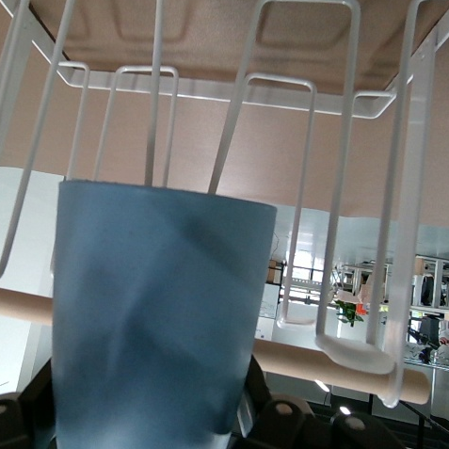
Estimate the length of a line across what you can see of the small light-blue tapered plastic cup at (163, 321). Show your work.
True size ≈ 6.5 cm
Opposite edges: (54, 313), (254, 329)
Size in the image = sqrt((254 - 54)^2 + (329 - 313)^2) = 201 px
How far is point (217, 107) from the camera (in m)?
0.29
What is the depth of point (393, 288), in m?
0.16
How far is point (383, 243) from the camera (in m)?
0.14
